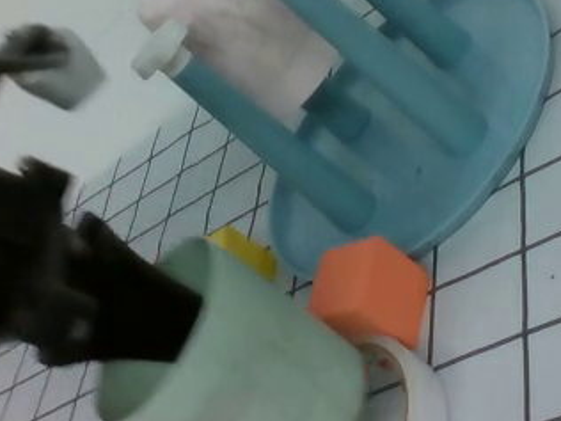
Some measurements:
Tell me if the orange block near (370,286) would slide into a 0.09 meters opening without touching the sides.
Yes

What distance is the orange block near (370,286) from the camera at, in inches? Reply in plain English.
The range from the camera to the orange block near (370,286) is 15.9 inches.

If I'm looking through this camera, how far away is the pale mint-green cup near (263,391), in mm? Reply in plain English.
The pale mint-green cup near (263,391) sits 350 millimeters from the camera.

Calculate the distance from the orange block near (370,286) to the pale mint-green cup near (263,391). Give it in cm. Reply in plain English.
Measured in 3D, the distance from the orange block near (370,286) to the pale mint-green cup near (263,391) is 7.2 centimeters.

